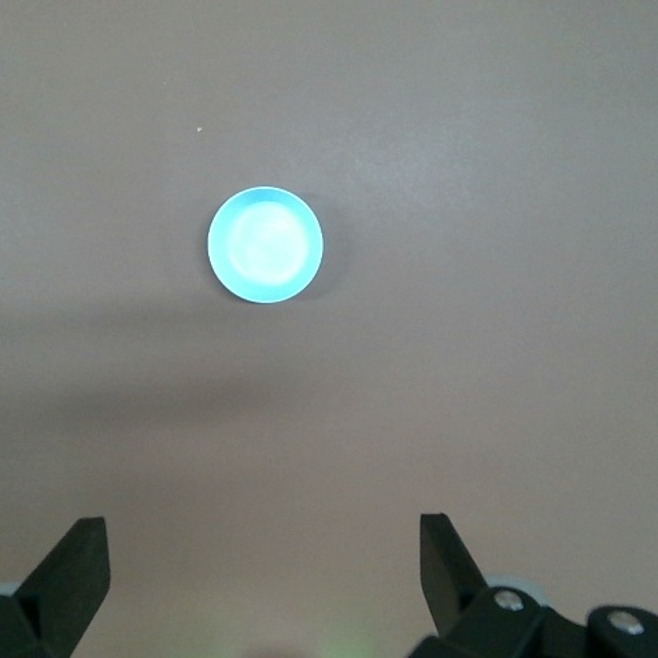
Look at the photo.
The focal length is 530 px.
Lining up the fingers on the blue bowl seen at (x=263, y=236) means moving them 0.024 metres left and 0.114 metres up.
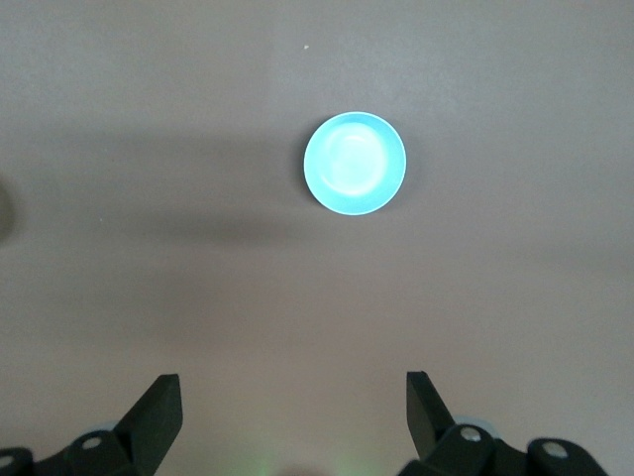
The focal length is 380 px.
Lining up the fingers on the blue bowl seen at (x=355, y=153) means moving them 0.058 metres right and 0.129 metres up.
